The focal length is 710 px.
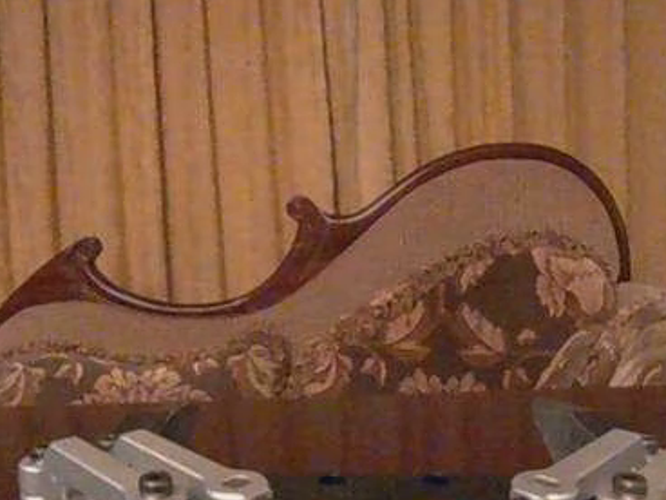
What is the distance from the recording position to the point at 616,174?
2283 mm

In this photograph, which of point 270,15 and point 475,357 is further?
point 270,15

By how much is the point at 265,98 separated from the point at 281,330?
35.91 inches

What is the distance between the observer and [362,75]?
226.7cm

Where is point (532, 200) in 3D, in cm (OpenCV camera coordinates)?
(48.9, -12.2, 173.0)

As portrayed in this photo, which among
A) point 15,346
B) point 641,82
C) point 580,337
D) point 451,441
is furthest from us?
point 641,82

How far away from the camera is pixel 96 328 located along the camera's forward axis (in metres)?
1.76

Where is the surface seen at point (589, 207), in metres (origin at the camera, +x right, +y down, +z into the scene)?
(0.633, -0.105, 1.746)

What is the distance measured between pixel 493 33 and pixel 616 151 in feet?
1.80

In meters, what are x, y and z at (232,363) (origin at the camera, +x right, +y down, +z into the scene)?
(-0.224, 0.254, 1.587)

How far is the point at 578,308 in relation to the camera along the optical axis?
58.12 inches

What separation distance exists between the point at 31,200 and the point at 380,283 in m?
1.33

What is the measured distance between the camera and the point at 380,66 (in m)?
2.26

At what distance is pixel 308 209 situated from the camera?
1814mm

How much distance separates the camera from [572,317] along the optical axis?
147.0 cm

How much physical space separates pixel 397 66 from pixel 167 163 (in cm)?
81.3

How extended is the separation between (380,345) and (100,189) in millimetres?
1269

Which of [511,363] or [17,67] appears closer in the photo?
[511,363]

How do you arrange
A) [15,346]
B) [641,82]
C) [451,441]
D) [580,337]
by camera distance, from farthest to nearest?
[641,82] → [15,346] → [580,337] → [451,441]

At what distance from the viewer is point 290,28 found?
89.06 inches

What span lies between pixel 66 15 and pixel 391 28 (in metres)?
1.06

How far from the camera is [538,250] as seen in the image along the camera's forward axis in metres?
1.52

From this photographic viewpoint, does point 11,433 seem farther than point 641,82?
No
